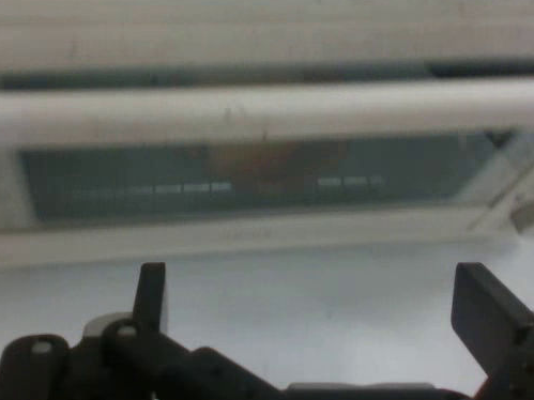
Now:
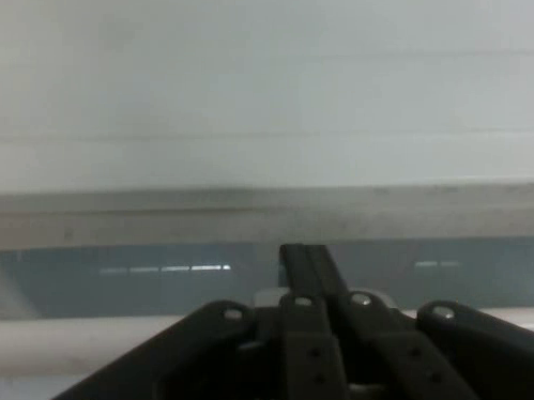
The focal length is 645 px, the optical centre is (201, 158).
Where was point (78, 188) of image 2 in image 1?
out of view
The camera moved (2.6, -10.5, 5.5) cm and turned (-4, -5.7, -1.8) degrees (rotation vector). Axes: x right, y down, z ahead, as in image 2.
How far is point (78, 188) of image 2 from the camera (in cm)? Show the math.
Match in image 1: out of view, so can't triangulate
Depth ≈ 22.8 cm
